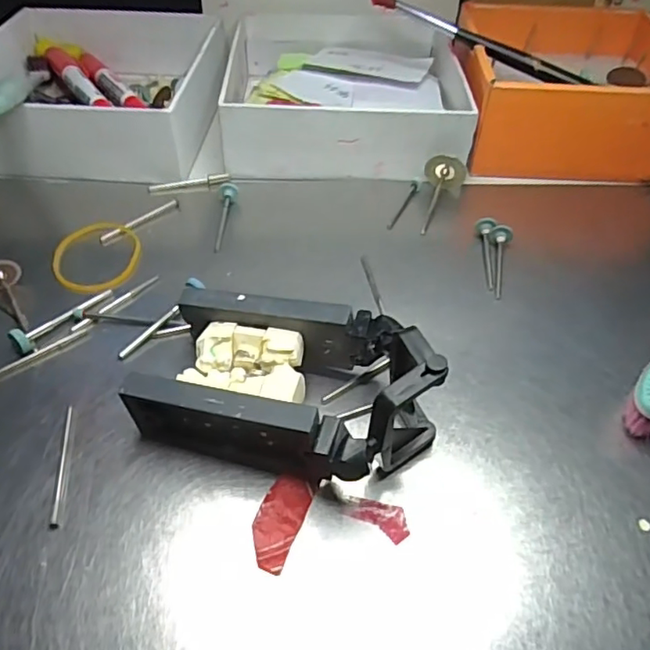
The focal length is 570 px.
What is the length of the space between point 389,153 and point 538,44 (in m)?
0.154

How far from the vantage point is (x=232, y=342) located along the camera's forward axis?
0.200 m

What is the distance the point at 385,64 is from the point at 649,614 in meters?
0.319

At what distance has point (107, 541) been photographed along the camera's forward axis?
6.66 inches

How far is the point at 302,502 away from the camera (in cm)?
17.8

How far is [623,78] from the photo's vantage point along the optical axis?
34.6 centimetres

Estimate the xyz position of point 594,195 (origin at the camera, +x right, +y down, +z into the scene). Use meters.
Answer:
(0.150, -0.072, 0.317)

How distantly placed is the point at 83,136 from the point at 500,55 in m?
0.228

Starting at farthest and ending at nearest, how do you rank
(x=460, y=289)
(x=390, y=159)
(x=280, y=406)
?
(x=390, y=159), (x=460, y=289), (x=280, y=406)

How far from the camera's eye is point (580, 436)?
19.7 centimetres

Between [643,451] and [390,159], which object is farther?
[390,159]

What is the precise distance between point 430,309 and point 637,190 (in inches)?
6.47

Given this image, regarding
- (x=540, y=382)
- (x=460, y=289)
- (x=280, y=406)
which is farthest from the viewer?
(x=460, y=289)

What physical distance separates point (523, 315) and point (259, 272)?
11.7 centimetres

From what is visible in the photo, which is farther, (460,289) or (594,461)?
(460,289)

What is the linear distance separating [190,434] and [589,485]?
0.131 metres

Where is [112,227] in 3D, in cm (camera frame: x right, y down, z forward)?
(-10.4, -4.8, 27.7)

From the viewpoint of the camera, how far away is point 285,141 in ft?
0.984

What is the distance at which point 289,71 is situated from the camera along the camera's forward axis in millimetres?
353

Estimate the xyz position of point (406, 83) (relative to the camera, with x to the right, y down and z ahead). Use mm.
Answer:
(48, -144, 340)

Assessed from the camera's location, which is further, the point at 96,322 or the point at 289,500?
the point at 96,322

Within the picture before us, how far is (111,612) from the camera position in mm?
156

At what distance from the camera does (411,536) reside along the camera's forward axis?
0.567 feet
